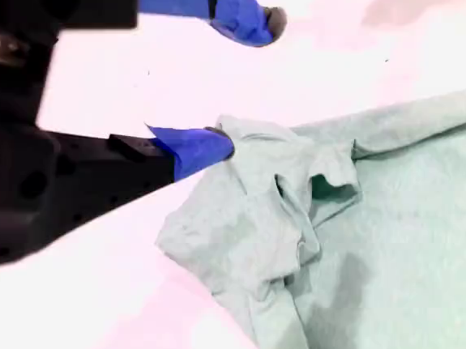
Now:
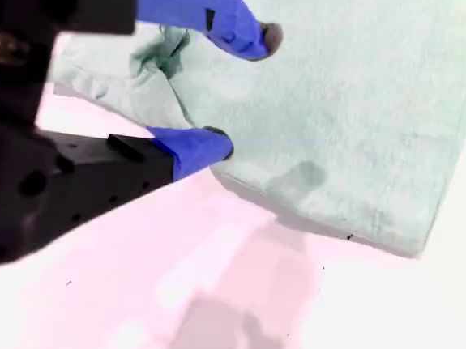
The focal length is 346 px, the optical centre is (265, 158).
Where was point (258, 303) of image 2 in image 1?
out of view
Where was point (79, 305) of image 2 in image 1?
out of view
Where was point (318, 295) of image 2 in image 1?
out of view
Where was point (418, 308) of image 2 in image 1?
out of view
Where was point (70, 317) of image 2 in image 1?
out of view
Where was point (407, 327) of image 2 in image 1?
out of view
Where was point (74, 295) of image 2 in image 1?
out of view
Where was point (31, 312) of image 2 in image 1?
out of view
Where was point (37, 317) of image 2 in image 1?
out of view
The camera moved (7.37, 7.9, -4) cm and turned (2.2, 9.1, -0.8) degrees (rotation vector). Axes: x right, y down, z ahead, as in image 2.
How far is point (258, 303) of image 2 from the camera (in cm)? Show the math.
Same point in image 1: out of view, so can't triangulate
Estimated depth ≈ 15.7 cm
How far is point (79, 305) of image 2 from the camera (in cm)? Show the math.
Same point in image 1: out of view, so can't triangulate
Estimated depth ≈ 21.1 cm
